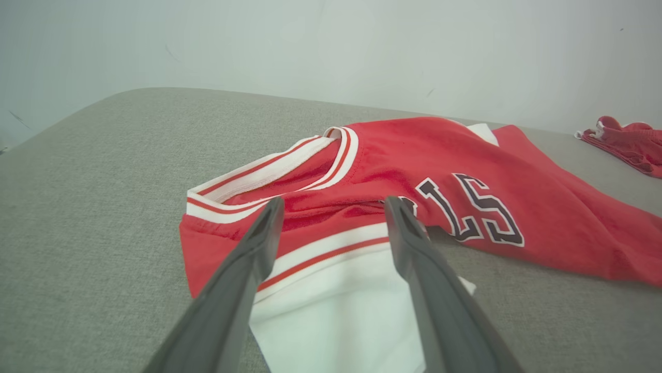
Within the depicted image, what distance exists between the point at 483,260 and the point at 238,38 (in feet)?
1.904

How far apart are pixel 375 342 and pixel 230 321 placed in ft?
0.380

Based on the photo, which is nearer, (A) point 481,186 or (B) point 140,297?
(B) point 140,297

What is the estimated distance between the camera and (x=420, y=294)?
0.070 meters

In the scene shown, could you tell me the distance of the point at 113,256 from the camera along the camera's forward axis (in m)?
0.168

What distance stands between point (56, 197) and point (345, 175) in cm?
24.4

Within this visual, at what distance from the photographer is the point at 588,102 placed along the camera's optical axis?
612mm

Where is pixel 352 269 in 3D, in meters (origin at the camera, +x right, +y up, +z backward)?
(0.014, -0.056, -0.159)

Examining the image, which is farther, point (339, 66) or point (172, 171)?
point (339, 66)

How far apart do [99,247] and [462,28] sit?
0.671 meters

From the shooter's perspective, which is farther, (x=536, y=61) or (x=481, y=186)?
(x=536, y=61)

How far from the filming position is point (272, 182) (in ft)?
0.709

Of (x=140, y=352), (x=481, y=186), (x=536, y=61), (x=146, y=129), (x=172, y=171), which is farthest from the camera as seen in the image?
(x=536, y=61)

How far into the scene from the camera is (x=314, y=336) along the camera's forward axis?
0.146m

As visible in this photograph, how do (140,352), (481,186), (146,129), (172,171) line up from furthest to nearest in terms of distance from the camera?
(146,129) > (172,171) > (481,186) > (140,352)

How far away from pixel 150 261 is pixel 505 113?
30.10 inches

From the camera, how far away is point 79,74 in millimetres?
554

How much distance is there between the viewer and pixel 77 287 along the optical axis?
151mm

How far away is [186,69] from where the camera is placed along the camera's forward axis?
55.7cm

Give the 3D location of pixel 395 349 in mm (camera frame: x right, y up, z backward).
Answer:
(38, -98, -144)

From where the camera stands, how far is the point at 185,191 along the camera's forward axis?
21.7cm

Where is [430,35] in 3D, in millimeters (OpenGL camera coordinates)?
(212, 305, -526)

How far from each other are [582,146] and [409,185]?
1.493ft
